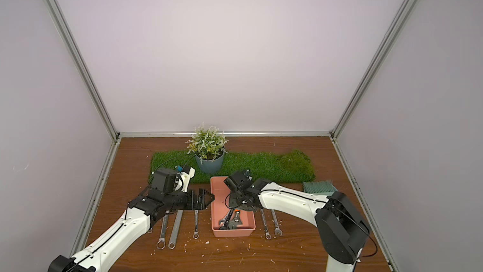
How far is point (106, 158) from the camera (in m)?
1.208
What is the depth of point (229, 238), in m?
0.887
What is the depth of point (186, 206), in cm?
73.3
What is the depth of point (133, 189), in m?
1.027
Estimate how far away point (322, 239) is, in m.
0.503
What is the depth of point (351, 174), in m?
1.130
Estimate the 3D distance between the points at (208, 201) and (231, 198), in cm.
12.1
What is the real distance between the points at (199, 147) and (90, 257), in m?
0.593
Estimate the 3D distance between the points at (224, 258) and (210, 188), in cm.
26.0
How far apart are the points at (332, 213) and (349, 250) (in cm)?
8.0
